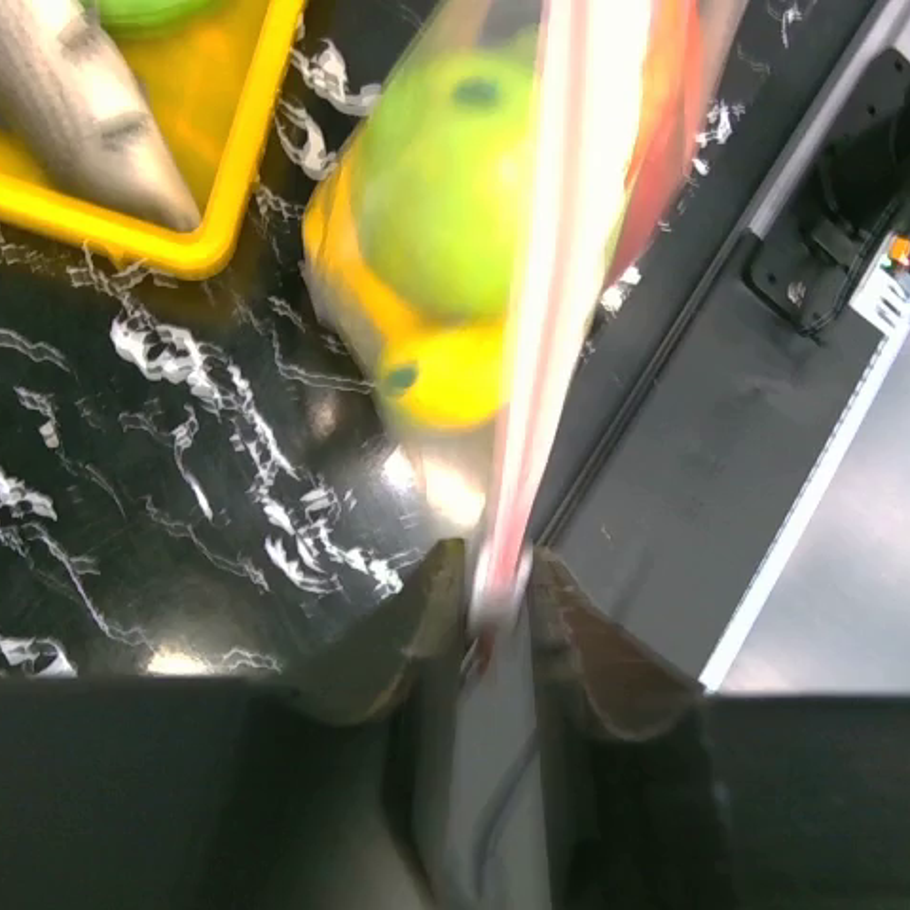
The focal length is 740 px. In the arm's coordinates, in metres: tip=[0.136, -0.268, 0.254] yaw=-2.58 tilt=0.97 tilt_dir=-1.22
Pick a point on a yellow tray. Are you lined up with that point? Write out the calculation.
Yellow tray: at (209, 74)
Where the gripper would land if lowered vertically: (362, 529)
Offset right in the image ≈ -0.082 m
Offset up in the image ≈ 0.225 m
Image right, in the arm's axes = (cos(yaw), sin(yaw)) = (cos(-2.58), sin(-2.58)) = (-0.846, -0.533)
Image up, in the arm's axes = (-sin(yaw), cos(yaw)) = (0.533, -0.846)
Move = offset right * image right + offset up * image up = -0.082 * (-0.846, -0.533) + 0.225 * (0.533, -0.846) = (0.189, -0.147) m
New position = tip + move = (0.136, -0.268) + (0.189, -0.147) = (0.325, -0.415) m
Distance to move = sqrt(0.189^2 + (-0.147)^2) = 0.239 m
Lined up (within 0.02 m)? 0.239 >= 0.02, so no
